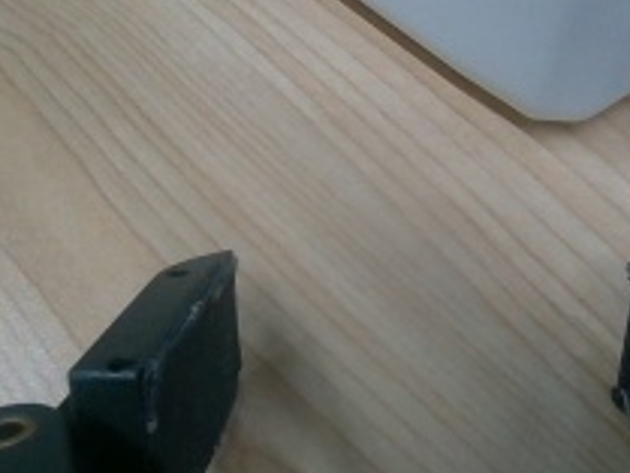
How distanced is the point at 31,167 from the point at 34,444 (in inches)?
3.35

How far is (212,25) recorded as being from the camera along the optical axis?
15.4 cm

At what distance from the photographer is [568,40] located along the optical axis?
108 mm

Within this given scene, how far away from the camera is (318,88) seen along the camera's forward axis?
0.141 m

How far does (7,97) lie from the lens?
14.5 cm

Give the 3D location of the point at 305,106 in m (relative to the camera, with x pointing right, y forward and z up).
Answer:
(-0.002, 0.139, 0.027)

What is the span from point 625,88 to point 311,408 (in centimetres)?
8.4

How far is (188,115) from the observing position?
13.9 cm

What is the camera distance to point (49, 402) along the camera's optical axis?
10.8cm

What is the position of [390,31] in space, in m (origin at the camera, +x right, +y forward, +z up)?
(0.017, 0.149, 0.046)

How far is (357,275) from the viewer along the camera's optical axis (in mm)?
116

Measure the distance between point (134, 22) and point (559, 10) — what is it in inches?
3.79

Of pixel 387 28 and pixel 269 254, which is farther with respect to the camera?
pixel 387 28

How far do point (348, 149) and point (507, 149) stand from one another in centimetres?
3.2

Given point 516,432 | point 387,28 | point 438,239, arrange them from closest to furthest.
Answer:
point 516,432 → point 438,239 → point 387,28

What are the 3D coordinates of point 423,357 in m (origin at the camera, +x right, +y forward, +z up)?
(0.018, 0.107, -0.020)

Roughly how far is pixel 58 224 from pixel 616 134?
11.0 centimetres

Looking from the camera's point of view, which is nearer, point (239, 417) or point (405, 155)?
point (239, 417)

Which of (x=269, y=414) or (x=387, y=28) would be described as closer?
(x=269, y=414)

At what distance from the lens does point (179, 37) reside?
0.152 metres

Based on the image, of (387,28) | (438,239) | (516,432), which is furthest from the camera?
(387,28)

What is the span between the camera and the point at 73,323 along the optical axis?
11.5 centimetres
